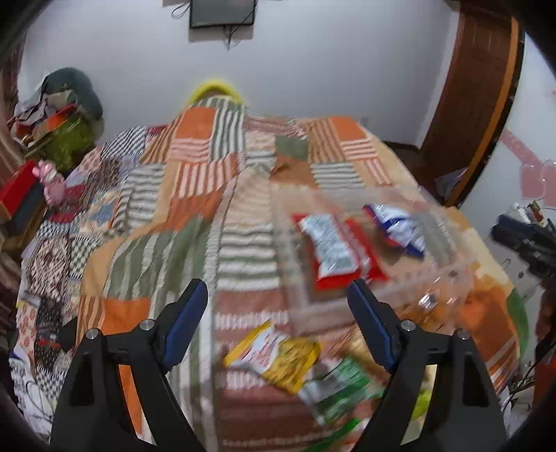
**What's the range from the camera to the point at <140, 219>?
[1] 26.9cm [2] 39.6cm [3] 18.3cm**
[2]

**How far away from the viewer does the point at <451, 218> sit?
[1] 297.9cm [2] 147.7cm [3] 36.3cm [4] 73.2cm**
[3]

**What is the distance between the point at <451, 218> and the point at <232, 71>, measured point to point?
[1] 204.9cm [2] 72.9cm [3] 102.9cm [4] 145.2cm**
[4]

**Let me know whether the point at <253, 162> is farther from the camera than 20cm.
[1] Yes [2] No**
[1]

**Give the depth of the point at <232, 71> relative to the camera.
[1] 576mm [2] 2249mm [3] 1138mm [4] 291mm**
[3]

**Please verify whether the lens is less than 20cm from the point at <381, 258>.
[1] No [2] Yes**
[1]

